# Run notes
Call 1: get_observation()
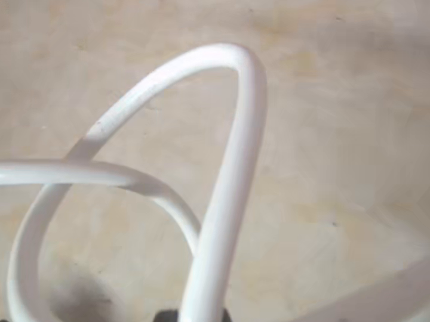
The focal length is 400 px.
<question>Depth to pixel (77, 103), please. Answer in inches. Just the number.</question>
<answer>17.2</answer>
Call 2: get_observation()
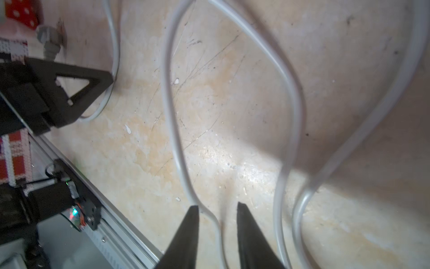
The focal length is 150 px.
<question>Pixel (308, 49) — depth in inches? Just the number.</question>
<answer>4.6</answer>
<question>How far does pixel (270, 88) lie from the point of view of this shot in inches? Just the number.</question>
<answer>5.2</answer>
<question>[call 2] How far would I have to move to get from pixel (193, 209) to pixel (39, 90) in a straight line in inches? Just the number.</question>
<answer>8.0</answer>
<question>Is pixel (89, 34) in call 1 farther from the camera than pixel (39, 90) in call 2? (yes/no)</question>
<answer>yes</answer>
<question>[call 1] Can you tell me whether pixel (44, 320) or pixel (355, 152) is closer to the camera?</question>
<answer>pixel (44, 320)</answer>
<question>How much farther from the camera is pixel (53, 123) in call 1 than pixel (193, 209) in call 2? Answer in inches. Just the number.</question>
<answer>14.1</answer>
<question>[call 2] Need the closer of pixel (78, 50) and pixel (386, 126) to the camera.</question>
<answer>pixel (386, 126)</answer>
